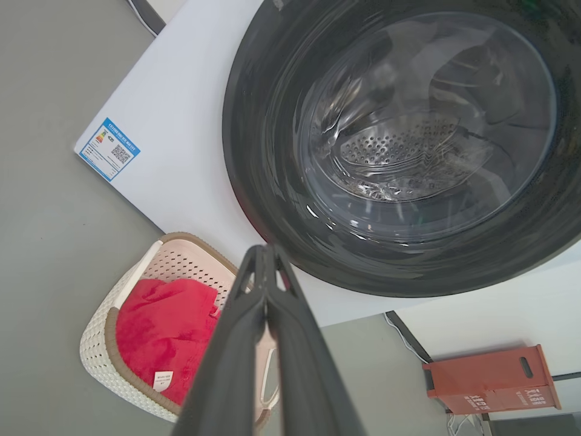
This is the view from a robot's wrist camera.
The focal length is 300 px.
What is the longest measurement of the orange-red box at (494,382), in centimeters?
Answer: 53.7 cm.
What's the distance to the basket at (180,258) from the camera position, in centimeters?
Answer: 51.5 cm.
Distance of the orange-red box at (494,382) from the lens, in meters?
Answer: 1.371 m.
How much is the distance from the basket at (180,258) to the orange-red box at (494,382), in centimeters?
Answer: 164.5 cm.
